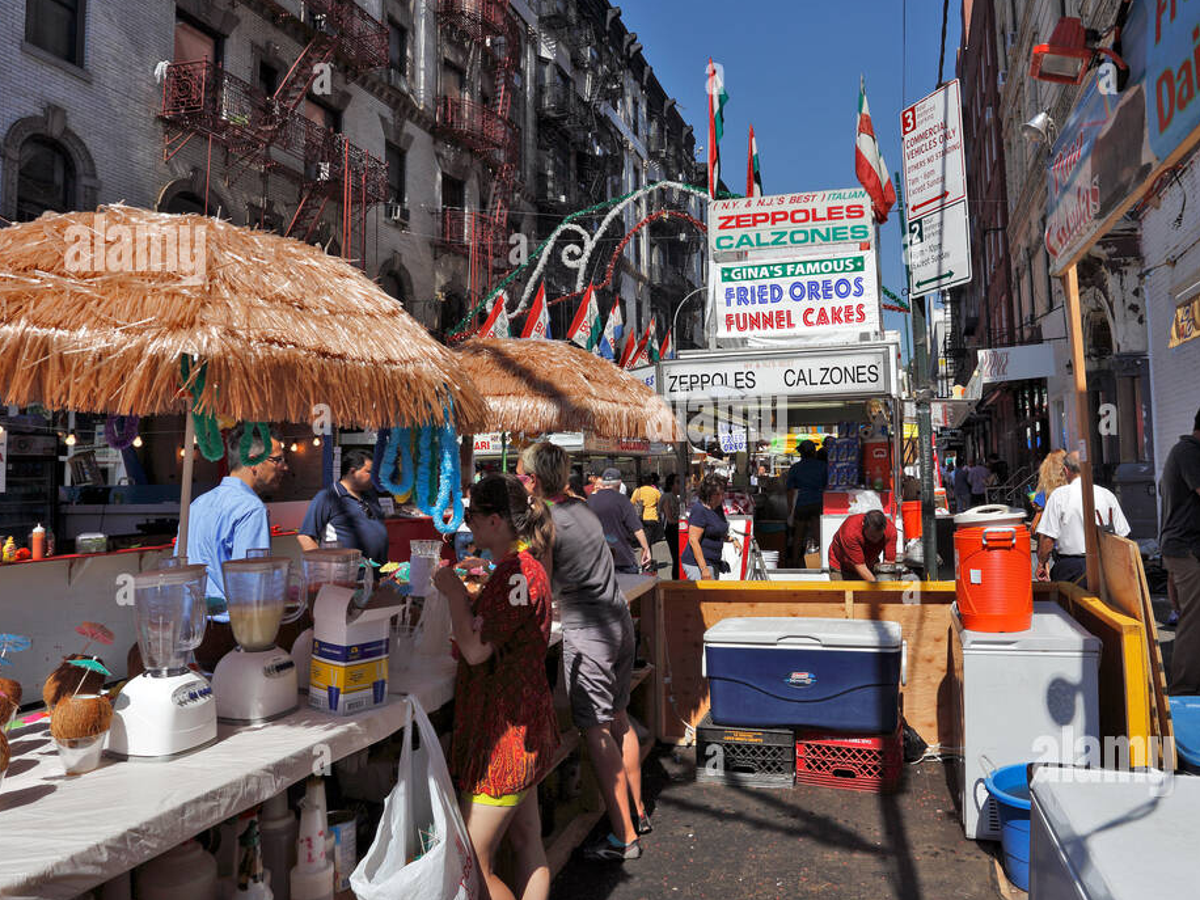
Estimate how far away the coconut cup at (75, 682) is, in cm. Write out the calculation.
Opposite edges: (42, 694), (109, 671)
Real size ≈ 21.7 cm
Size in pixels = sqrt((109 - 42)^2 + (694 - 671)^2) = 71 px
Focal length ≈ 810 px
Depth = focal length * real size / size in pixels = 810 * 21.7 / 71 = 247.6 cm
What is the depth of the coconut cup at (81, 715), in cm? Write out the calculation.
Opposite edges: (49, 714), (113, 714)
Real size ≈ 17.9 cm
Size in pixels = 113 - 49 = 64 px
Depth = focal length * real size / size in pixels = 810 * 17.9 / 64 = 226.5 cm
